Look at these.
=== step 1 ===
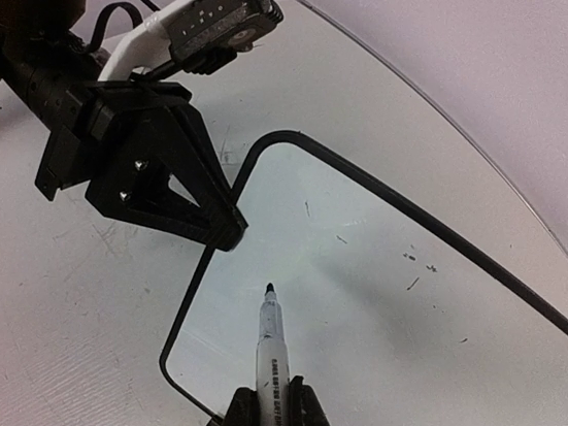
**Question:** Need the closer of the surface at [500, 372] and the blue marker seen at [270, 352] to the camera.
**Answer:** Closer: the blue marker seen at [270, 352]

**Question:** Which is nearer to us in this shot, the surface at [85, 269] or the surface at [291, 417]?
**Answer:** The surface at [291, 417], it seems.

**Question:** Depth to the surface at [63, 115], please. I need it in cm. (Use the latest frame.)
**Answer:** Its depth is about 13.6 centimeters.

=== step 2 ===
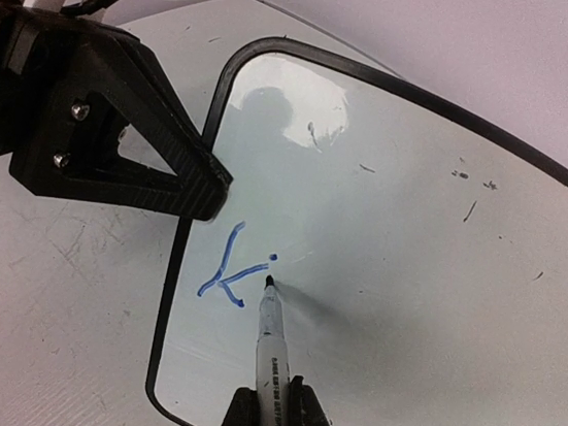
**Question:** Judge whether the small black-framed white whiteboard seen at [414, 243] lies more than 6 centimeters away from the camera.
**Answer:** yes

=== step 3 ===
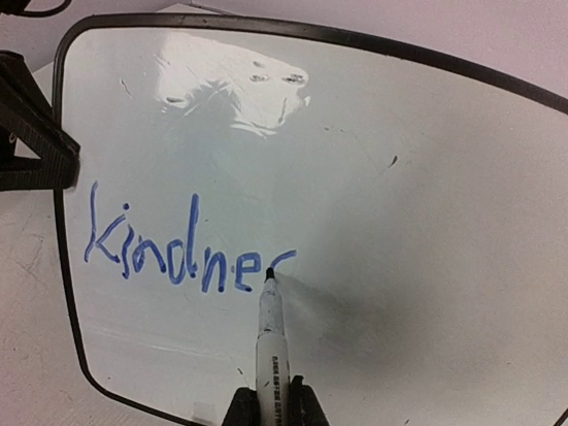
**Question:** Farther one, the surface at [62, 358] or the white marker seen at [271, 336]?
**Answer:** The surface at [62, 358], by depth.

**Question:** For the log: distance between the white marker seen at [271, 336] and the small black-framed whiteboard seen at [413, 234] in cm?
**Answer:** I get 6.2 centimeters.

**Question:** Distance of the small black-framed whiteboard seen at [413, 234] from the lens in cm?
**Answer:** 12.3 centimeters, roughly.

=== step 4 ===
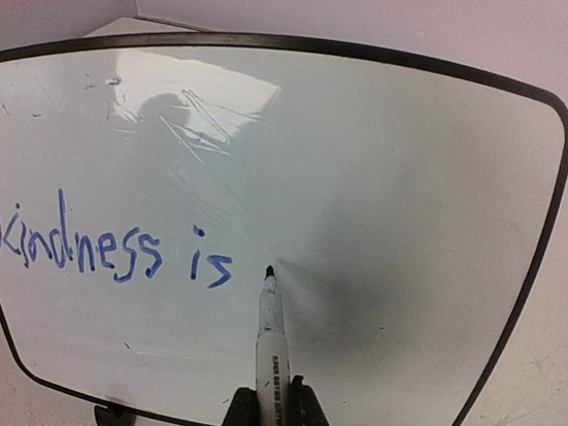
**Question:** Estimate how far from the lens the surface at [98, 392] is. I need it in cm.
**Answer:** The camera is 18.1 centimeters from the surface at [98, 392].

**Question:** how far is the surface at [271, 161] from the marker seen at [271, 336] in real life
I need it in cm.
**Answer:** roughly 6.1 centimeters

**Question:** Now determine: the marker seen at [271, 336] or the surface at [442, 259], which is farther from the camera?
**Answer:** I think the surface at [442, 259].

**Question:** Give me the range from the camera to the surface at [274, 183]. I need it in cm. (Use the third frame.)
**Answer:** It's about 12.3 centimeters away.

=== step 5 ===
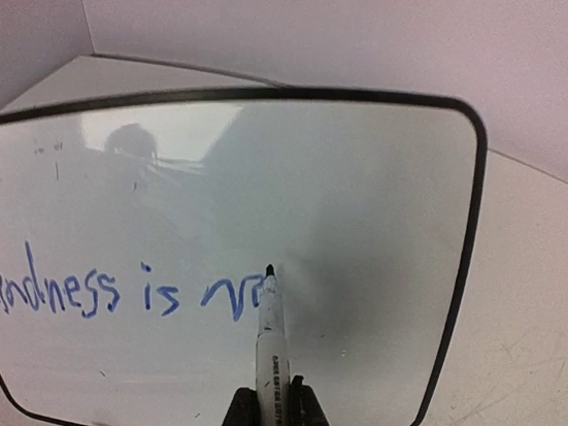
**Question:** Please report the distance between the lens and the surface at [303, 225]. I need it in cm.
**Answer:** 14.8 centimeters, roughly.

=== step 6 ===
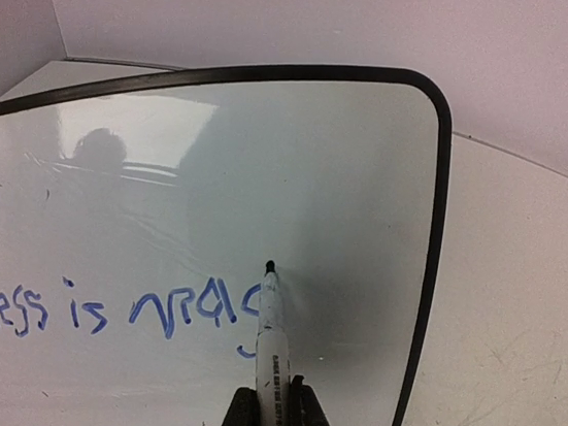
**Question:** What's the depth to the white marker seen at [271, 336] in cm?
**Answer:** I'd say 10.1 centimeters.

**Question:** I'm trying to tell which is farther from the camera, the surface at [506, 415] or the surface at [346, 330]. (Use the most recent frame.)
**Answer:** That would be the surface at [506, 415].

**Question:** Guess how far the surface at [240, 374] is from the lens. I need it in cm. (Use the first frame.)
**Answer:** Depth: 22.2 centimeters.

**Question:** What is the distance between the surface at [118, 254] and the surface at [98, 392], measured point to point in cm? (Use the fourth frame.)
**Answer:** Approximately 10.9 centimeters.

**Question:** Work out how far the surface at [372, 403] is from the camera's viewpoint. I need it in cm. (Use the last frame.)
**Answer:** Close to 15.6 centimeters.

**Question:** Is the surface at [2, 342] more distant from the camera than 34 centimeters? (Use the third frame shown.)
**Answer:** no

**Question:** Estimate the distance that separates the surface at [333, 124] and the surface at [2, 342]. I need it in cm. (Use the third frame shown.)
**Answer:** Straight line: 29.6 centimeters.

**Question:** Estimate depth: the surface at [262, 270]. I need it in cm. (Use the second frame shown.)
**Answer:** The surface at [262, 270] sits about 13.6 centimeters away.

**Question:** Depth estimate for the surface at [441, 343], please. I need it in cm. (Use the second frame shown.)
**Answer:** I'd estimate 13.1 centimeters.

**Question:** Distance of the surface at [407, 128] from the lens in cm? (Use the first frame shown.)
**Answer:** It's 49.6 centimeters away.

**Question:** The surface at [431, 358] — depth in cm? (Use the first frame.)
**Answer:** The camera is 16.1 centimeters from the surface at [431, 358].

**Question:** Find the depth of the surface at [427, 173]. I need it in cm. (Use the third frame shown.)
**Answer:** Around 11.5 centimeters.

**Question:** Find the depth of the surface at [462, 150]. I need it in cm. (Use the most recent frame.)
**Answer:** Roughly 42.2 centimeters.

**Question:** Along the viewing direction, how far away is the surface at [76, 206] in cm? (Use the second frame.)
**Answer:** Its depth is about 28.5 centimeters.

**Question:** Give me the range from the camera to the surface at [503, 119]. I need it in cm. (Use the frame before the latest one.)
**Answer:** The surface at [503, 119] sits about 44.7 centimeters away.

